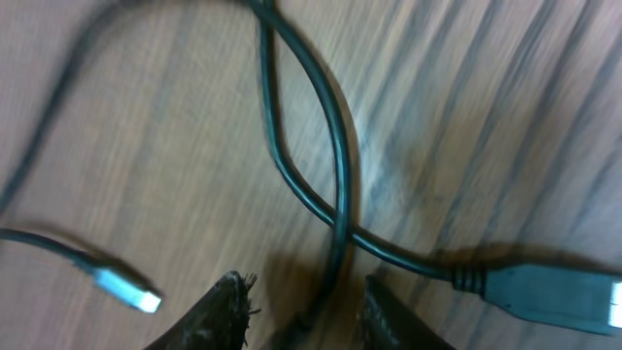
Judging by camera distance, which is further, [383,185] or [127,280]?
[127,280]

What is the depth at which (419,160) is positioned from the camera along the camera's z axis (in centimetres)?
9.3

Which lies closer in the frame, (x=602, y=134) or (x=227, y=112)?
(x=602, y=134)

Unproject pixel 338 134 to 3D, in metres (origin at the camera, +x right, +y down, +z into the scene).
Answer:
(0.009, -0.012, 0.096)

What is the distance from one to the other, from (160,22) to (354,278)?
0.388 feet

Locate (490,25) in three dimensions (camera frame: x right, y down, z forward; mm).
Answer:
(50, -40, 85)

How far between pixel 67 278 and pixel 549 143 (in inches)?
7.66

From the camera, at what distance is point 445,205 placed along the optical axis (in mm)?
91

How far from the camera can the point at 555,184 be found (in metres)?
0.082

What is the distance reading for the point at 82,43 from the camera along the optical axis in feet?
0.444

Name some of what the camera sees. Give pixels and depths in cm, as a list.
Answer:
- bigger black plug (554,291): 7.8 cm
- small silver-tipped plug (127,290): 13.3 cm

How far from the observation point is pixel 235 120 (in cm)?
11.2

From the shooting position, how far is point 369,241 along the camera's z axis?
96 mm

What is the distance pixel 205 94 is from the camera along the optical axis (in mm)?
116

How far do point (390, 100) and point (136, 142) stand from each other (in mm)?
101

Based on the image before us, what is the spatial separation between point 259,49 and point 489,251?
0.095 meters

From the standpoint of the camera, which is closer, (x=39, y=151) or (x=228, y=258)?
(x=228, y=258)

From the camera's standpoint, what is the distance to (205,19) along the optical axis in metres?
0.114
